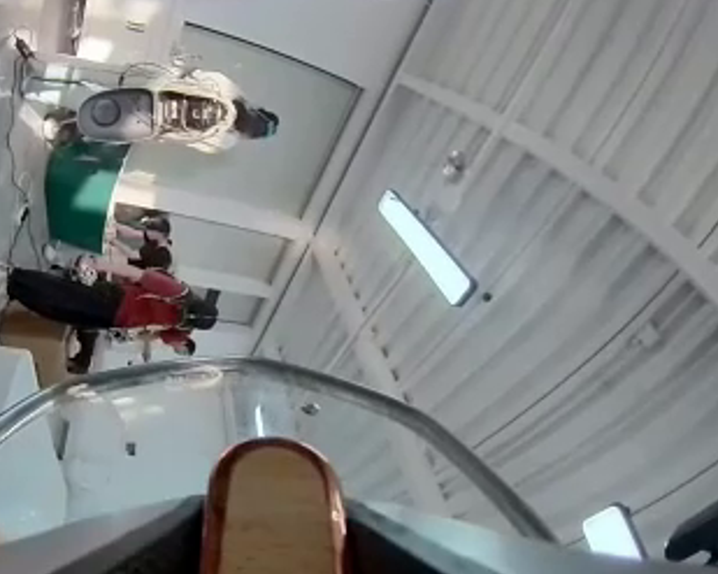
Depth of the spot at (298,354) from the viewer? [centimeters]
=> 408.7cm
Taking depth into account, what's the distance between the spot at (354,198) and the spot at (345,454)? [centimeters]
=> 256.8cm
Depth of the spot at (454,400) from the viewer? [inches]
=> 89.5in
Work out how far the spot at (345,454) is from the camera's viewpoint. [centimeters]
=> 302.1cm
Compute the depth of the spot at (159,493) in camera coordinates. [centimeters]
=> 331.9cm
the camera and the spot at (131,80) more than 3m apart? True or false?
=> false
